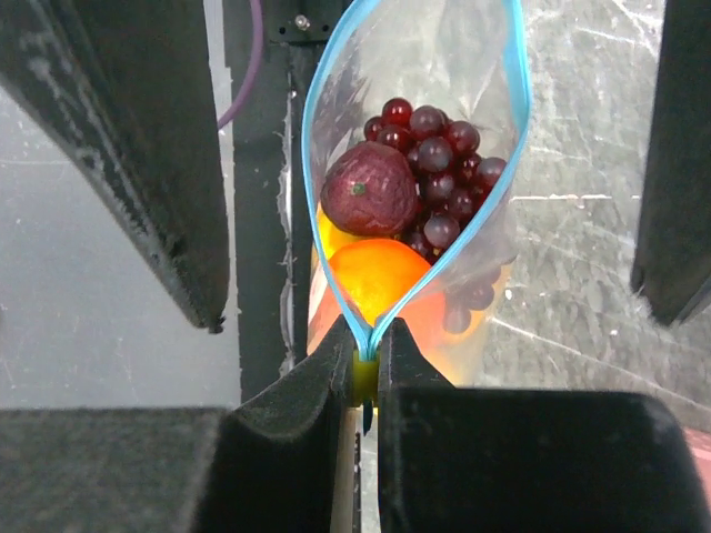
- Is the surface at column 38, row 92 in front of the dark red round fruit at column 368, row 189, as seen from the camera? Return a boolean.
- True
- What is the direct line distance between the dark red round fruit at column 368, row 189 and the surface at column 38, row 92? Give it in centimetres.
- 21 centimetres.
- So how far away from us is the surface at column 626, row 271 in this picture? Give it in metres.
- 0.39 metres.
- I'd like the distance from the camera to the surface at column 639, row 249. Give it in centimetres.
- 10 centimetres.
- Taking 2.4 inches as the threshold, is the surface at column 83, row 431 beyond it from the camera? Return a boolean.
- False
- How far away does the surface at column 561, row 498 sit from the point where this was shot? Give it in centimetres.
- 3 centimetres.
